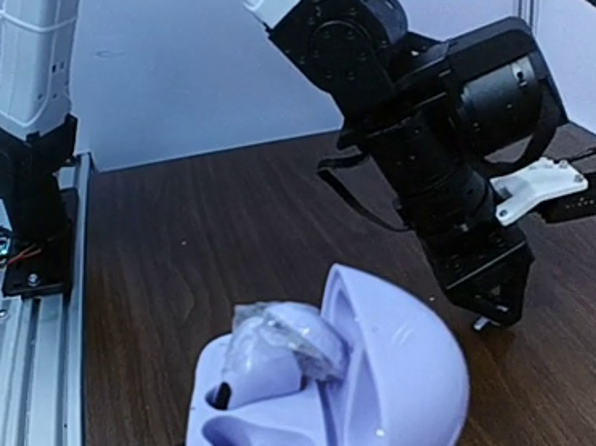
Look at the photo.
The scene depth at pixel 559,339 is 15.7 in.
In this image, the depth of pixel 47,193 is roughly 19.6 in.
From the viewpoint of this photo, pixel 5,249 is 20.4 in away.
Measured point to point, pixel 465,89 and pixel 5,249 are 18.6 in apart.
The segment joining pixel 251,389 and pixel 264,284 has a length of 15.7 in.
